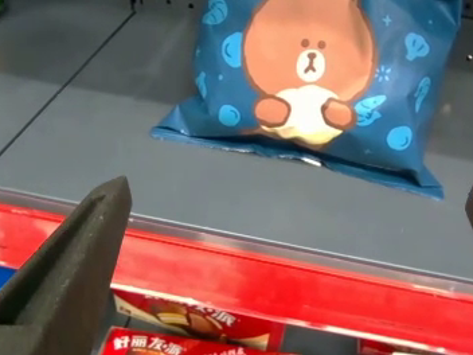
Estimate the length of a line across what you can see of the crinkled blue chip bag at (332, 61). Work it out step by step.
Physical size ~ 16.9 cm
Endpoints: (197, 40), (442, 79)
Size in the image = sqrt((442 - 197)**2 + (79 - 40)**2) = 248 px
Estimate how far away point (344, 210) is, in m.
0.292
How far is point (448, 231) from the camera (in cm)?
29.1
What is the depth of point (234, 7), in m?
0.267
